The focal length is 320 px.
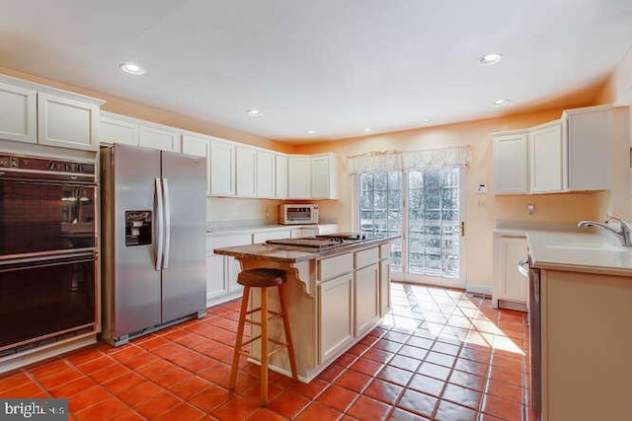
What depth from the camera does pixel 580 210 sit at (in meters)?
3.73

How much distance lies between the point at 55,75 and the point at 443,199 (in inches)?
187

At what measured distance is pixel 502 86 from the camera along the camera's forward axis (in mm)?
3141

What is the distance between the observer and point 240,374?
233 cm

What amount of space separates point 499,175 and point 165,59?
12.7ft

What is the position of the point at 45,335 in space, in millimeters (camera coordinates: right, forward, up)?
(-2102, 2469, -976)

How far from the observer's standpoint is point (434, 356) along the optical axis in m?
2.57

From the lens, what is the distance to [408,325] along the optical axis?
127 inches

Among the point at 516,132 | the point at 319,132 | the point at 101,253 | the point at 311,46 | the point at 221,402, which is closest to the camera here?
the point at 221,402

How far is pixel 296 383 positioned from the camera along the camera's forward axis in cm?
221

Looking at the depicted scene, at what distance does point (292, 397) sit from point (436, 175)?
3.77 metres

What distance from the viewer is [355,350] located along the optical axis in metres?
2.70

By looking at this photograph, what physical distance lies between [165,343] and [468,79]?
12.2 feet

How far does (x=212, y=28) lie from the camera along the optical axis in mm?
2121

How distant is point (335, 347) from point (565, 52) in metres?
2.89

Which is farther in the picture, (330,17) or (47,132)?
(47,132)

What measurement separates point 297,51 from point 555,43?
74.5 inches

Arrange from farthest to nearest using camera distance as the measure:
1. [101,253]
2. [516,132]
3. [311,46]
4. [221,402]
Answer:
1. [516,132]
2. [101,253]
3. [311,46]
4. [221,402]

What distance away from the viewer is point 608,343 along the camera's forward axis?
1401mm

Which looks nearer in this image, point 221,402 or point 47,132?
point 221,402

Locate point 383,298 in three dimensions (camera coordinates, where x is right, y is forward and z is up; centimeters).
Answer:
(69, 324, -90)

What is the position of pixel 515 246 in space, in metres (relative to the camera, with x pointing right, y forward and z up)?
(2.30, 3.64, -0.42)

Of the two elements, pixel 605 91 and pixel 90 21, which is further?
pixel 605 91
